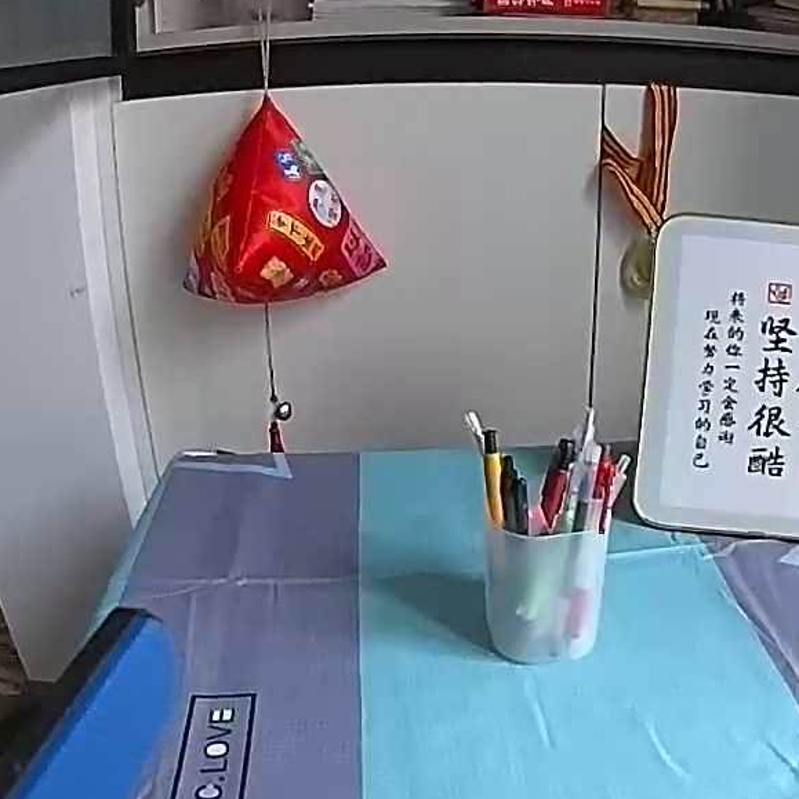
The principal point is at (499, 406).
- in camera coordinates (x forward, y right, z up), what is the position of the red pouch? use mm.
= (733, -208, 136)
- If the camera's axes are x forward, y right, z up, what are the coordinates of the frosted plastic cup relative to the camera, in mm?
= (471, 17, -112)
